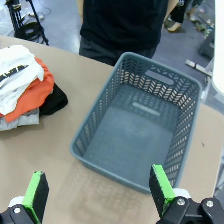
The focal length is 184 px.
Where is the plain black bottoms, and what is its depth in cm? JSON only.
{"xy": [53, 98], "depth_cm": 48.3}
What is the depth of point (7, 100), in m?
0.370
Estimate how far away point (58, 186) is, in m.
0.430
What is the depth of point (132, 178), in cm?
44.3
